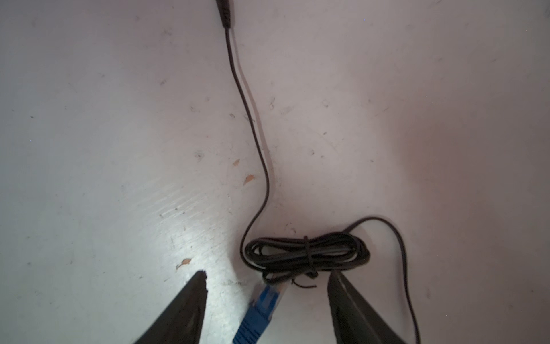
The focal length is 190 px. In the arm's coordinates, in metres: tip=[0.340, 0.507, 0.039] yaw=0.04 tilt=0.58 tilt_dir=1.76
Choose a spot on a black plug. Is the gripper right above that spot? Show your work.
Black plug: at (224, 12)
Spot straight below the gripper: (264, 270)
Error right in the picture ≈ -0.025 m
Error up in the picture ≈ 0.149 m
Picture right, in the arm's axes = (cos(yaw), sin(yaw)) = (cos(0.04), sin(0.04)) = (0.999, 0.040)
Picture up, in the arm's axes = (-sin(yaw), cos(yaw)) = (-0.040, 0.999)
Move = error right * picture right + error up * picture up = -0.025 * (0.999, 0.040) + 0.149 * (-0.040, 0.999) = (-0.031, 0.148) m
Target = tip + move = (0.340, 0.507) + (-0.031, 0.148) = (0.309, 0.655) m
Length of the move = sqrt((-0.031)^2 + 0.148^2) = 0.151 m
Lined up (within 0.02 m)? 0.151 >= 0.02, so no
